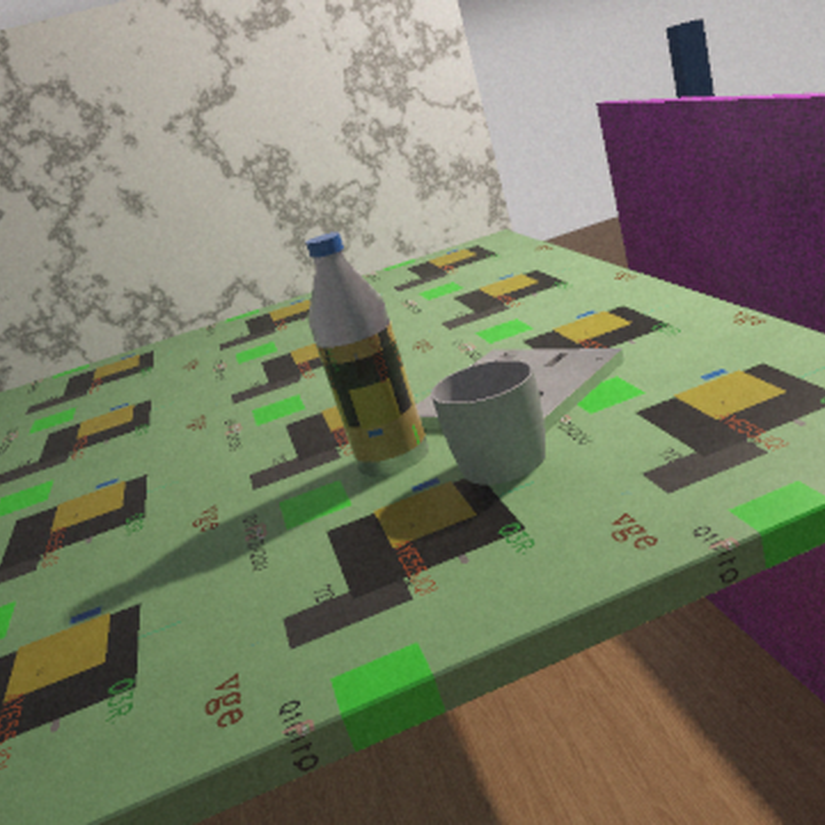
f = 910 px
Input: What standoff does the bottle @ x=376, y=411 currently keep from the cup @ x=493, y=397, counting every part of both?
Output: around 4.5 centimeters
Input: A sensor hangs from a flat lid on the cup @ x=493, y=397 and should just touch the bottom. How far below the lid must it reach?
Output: around 7.6 centimeters
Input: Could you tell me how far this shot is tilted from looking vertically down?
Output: around 69°
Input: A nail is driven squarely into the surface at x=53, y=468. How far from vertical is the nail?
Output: around 0°
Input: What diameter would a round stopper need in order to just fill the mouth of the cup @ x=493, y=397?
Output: around 8.3 centimeters
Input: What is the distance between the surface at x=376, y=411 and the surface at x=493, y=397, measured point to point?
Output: around 13.2 centimeters
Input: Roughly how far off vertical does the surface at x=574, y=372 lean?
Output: around 89°
